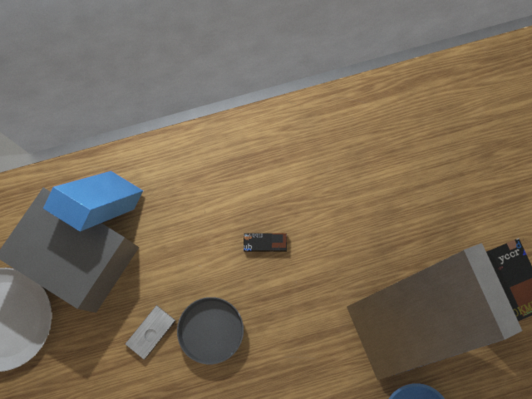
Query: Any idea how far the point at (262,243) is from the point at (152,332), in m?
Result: 0.197
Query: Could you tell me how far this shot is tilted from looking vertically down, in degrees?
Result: 12
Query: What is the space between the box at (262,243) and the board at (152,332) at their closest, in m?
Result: 0.136
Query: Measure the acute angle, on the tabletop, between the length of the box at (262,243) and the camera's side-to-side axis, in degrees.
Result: 1
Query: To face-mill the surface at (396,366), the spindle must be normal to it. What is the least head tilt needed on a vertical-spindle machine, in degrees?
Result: 59
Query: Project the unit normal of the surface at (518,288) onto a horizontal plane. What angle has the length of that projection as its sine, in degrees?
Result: 0
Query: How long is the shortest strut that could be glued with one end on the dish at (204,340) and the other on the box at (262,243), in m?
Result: 0.075
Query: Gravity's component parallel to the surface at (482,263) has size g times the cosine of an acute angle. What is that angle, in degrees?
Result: 59
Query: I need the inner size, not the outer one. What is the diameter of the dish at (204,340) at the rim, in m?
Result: 0.089
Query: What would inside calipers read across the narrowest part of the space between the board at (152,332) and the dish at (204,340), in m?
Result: 0.008
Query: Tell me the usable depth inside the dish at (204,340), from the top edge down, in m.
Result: 0.017
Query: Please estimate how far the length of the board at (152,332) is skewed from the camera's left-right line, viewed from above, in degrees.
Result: 52
